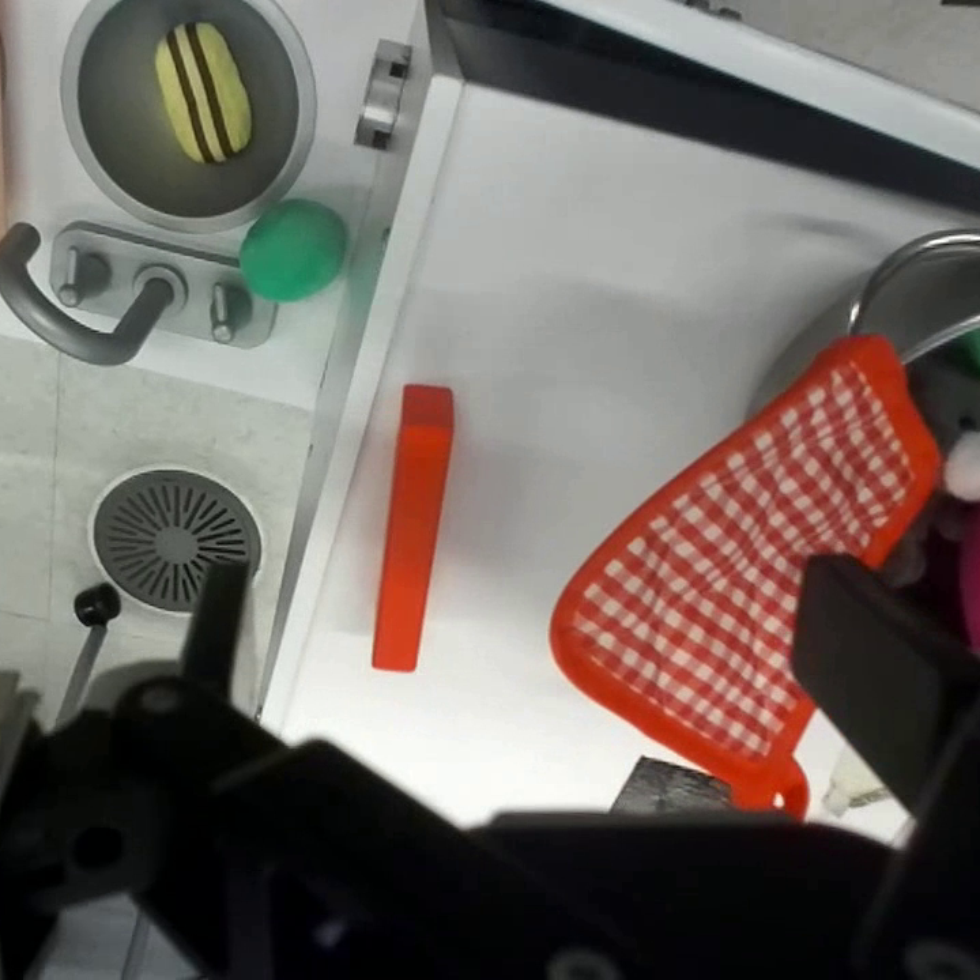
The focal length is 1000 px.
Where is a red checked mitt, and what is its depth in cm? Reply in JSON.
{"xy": [743, 545], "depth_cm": 24.2}
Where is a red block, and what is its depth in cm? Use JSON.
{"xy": [414, 531], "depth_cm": 30.3}
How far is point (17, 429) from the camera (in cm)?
129.9
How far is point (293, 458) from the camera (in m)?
1.261
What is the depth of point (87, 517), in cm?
135.0
